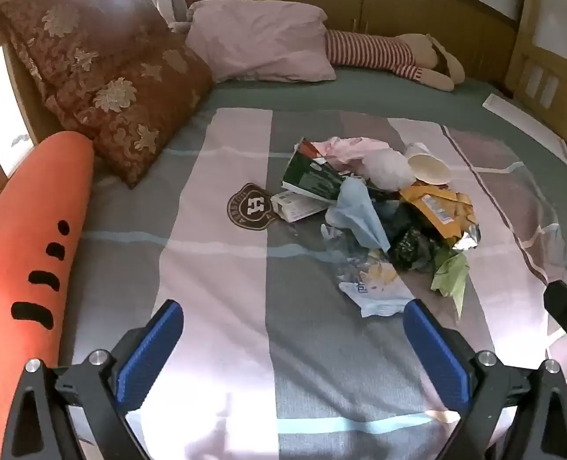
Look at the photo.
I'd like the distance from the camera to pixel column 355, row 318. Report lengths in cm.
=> Estimated at 26.5 cm.
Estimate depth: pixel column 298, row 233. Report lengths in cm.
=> Estimated at 34.1 cm.
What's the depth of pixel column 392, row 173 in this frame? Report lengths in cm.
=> That's 33.7 cm.
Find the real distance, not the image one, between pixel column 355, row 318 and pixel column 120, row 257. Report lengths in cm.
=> 29.6 cm
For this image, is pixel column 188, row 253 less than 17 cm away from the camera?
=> no
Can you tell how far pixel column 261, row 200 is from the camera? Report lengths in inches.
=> Approximately 14.8 in.
